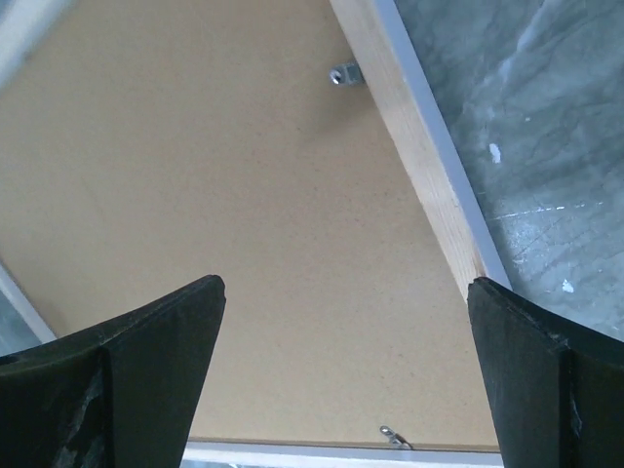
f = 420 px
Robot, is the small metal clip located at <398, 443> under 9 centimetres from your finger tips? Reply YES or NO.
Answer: NO
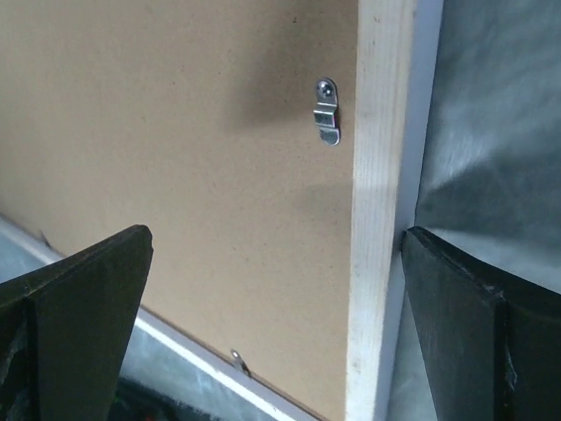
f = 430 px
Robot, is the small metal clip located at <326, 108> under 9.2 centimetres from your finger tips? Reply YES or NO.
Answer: YES
